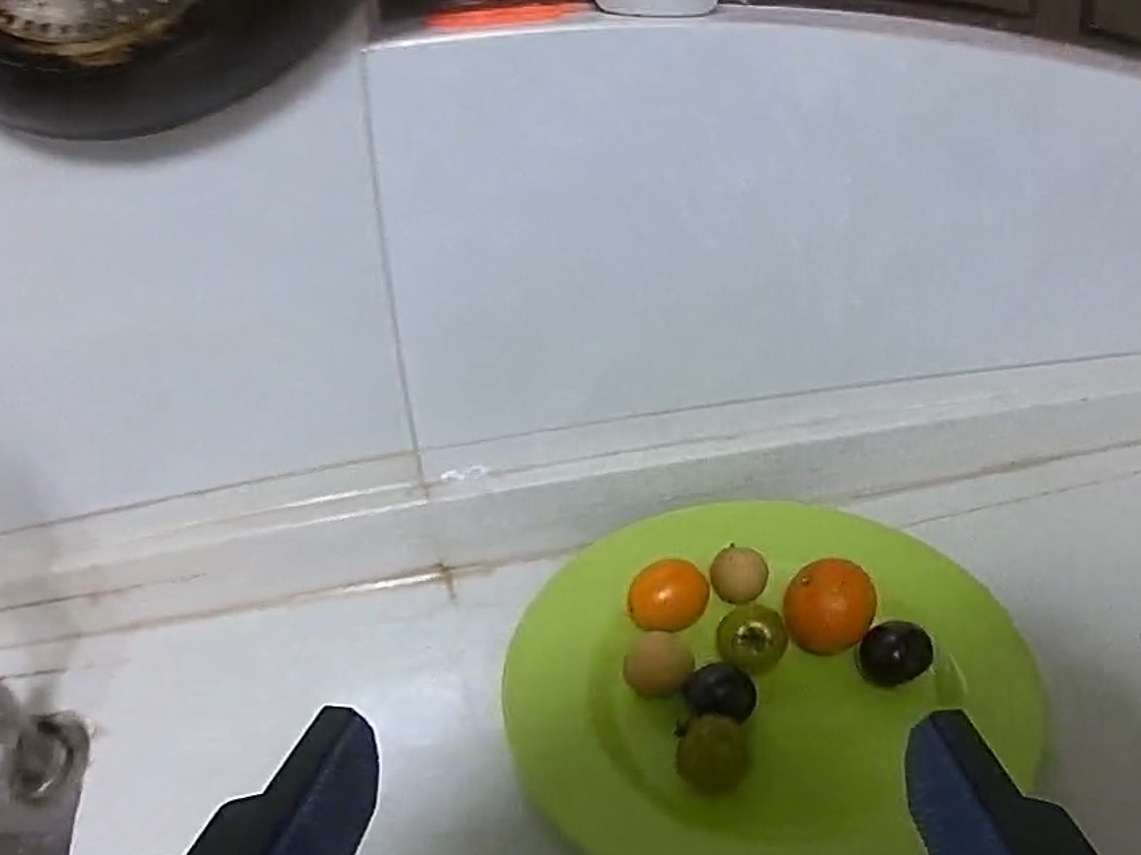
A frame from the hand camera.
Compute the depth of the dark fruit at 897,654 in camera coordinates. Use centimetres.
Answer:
About 31.4 cm.
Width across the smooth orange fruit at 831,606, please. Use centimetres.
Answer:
Maybe 3.9 cm.
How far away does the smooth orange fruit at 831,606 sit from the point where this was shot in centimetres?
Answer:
It's 32.6 cm away.
